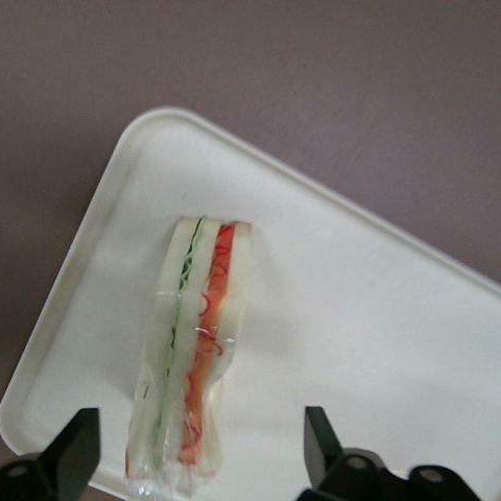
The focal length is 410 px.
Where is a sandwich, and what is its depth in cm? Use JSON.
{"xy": [194, 334], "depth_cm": 21.6}
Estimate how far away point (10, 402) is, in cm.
28.3
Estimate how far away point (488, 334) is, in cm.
29.1
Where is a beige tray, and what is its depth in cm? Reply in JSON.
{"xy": [390, 314], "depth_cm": 28.5}
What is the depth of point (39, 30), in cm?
24.0
